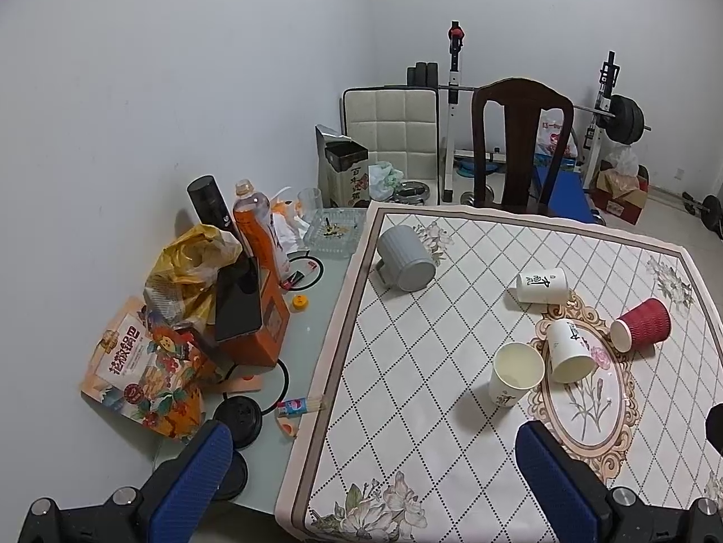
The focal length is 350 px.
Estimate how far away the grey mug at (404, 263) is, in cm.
65.4
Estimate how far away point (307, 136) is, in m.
1.025
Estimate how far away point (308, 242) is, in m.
0.736
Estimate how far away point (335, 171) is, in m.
1.132
